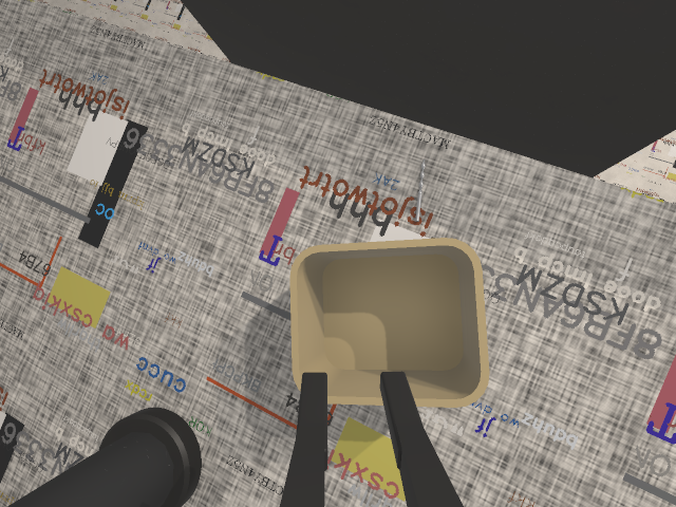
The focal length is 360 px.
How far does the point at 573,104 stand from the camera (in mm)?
760

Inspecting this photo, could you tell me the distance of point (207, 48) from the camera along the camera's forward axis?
144.1 cm

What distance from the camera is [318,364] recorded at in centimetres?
26.5

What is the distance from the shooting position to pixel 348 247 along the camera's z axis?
0.225m

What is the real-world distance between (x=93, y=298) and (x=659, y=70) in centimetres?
87.5

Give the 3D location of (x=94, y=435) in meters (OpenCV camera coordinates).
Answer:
(-0.225, 0.168, 0.331)

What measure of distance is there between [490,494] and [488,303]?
13.9cm

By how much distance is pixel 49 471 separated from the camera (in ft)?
1.108

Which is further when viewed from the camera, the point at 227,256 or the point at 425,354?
the point at 227,256

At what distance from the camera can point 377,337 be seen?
0.933 feet

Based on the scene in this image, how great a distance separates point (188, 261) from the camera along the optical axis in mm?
326

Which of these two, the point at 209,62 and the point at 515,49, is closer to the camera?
the point at 209,62

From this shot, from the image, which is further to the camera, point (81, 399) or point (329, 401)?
point (81, 399)

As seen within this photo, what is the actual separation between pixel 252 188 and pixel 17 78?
304 millimetres

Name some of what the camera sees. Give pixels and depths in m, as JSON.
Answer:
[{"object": "bin", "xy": [391, 320], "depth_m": 0.283}]

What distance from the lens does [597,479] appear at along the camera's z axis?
25.0 centimetres

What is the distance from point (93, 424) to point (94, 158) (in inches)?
9.98

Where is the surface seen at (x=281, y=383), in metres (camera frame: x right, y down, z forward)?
(-0.047, 0.109, 0.300)
